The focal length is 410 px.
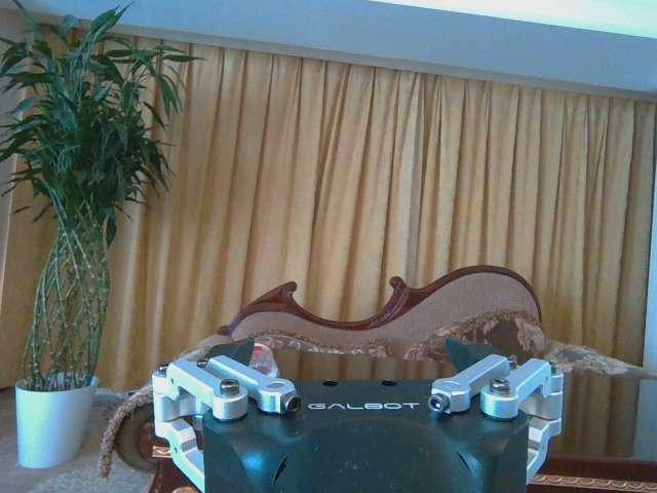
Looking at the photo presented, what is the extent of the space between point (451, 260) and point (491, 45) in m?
1.315

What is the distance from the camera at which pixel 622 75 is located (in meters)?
2.397

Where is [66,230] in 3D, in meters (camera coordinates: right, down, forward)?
(-1.206, -0.095, 1.828)

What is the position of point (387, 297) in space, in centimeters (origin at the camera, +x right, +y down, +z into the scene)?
(37.0, 29.9, 264.5)

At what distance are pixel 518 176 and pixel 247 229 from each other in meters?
1.890

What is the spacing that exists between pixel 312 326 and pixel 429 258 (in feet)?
3.482

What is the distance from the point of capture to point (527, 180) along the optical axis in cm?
279.3

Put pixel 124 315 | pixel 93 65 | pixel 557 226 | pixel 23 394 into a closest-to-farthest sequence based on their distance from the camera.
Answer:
1. pixel 23 394
2. pixel 93 65
3. pixel 124 315
4. pixel 557 226

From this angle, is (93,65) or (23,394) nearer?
(23,394)

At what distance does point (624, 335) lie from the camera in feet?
9.236

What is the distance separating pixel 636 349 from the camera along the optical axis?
2786mm

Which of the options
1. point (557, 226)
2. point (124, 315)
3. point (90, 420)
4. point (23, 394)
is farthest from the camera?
point (557, 226)

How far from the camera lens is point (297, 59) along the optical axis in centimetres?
268.8

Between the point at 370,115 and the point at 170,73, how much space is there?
133.5 cm

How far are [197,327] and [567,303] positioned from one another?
250.0 cm

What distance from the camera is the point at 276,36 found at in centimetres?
238.8

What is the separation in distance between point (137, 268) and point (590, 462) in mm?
2577

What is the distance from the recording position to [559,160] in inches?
111.11

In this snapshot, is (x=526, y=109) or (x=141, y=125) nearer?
(x=141, y=125)

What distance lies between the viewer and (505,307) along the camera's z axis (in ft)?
6.895

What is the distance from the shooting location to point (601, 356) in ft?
5.611

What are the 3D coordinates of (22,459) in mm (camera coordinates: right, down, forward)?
(-1374, 926, 1787)

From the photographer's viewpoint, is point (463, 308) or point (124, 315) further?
point (124, 315)
